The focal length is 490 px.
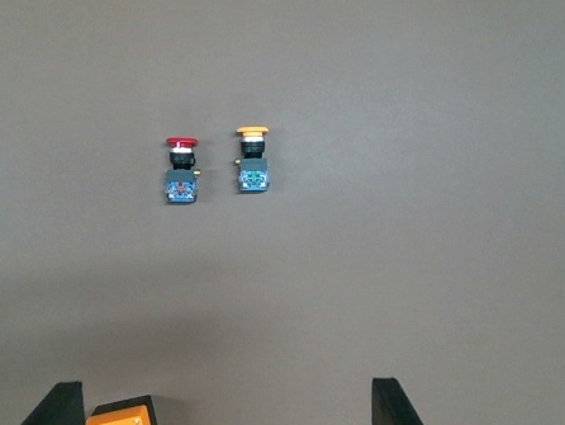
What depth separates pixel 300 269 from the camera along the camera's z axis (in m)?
0.62

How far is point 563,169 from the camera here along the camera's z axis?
0.64 metres

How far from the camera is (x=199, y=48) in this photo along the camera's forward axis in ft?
1.96

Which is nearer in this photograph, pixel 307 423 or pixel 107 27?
pixel 107 27

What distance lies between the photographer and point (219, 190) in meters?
0.61

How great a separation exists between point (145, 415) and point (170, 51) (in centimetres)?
43.8

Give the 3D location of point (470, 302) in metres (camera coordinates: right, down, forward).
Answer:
(0.240, 0.115, 0.637)

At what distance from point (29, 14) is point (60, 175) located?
0.658ft

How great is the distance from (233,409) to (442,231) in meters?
0.35

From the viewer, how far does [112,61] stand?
1.939 feet

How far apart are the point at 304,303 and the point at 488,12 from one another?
43.4 centimetres

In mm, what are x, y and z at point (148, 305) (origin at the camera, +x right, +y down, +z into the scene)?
(-167, 116, 606)

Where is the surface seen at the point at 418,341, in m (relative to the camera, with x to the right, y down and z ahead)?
(0.173, 0.165, 0.634)

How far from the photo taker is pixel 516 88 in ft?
2.07

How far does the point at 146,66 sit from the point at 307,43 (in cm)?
20.1

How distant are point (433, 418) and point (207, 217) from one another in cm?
38.9

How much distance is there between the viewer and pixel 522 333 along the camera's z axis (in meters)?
0.64

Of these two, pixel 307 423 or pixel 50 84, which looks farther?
pixel 307 423

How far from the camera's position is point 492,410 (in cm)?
64.5

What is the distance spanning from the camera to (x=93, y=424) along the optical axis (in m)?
0.55
